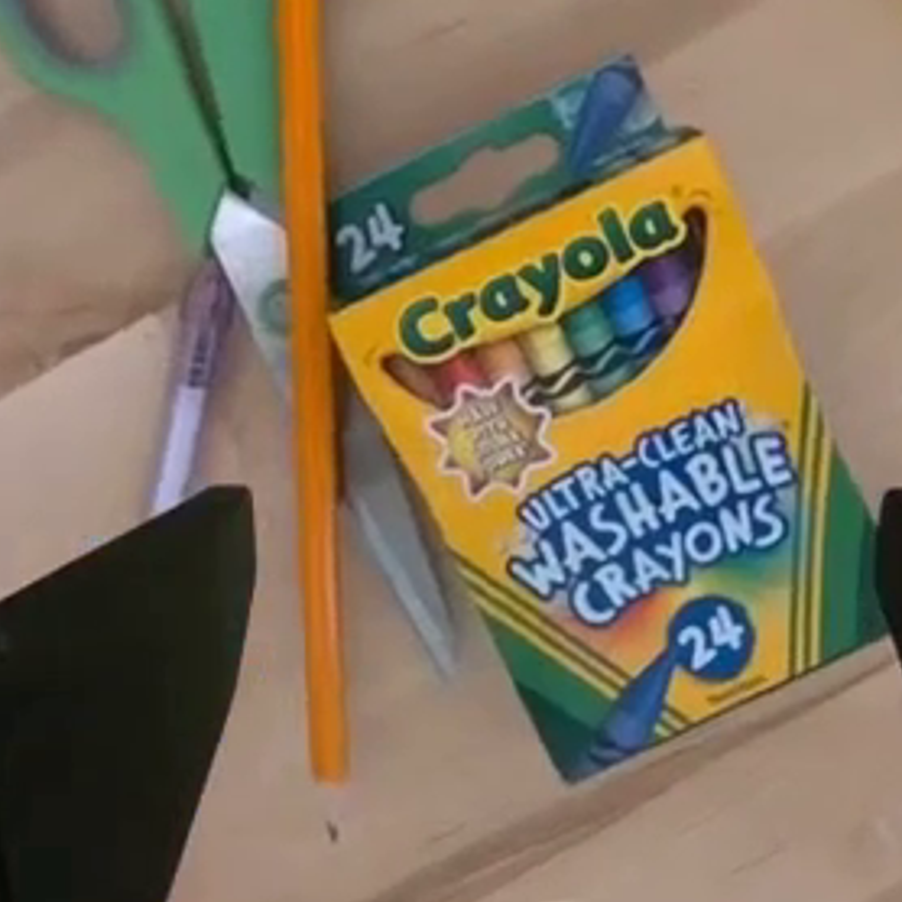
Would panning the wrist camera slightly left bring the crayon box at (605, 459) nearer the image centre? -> No
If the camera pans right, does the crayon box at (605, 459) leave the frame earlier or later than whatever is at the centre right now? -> Later
